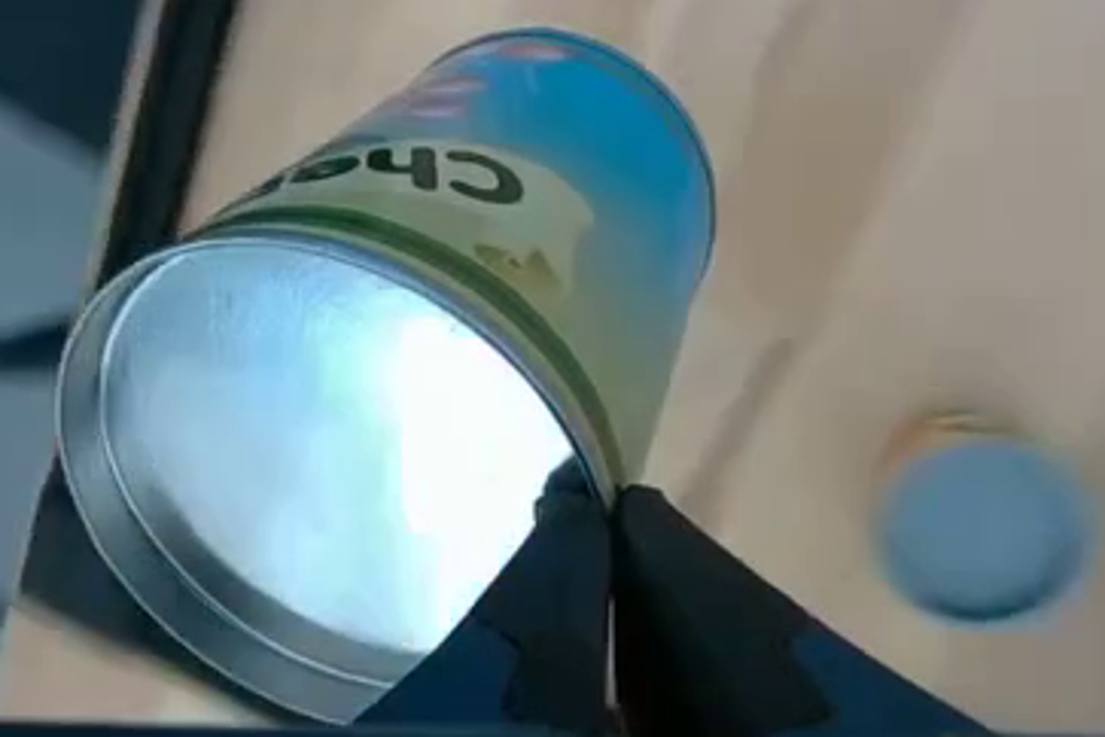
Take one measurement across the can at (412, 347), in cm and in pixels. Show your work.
Actual size ≈ 10.9 cm
Edges: (129, 585), (687, 117)
Size in pixels = √((687 − 129)² + (585 − 117)²) = 728 px
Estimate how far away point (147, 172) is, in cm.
38.5
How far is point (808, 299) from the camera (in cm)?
34.0
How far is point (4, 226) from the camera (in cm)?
144.7
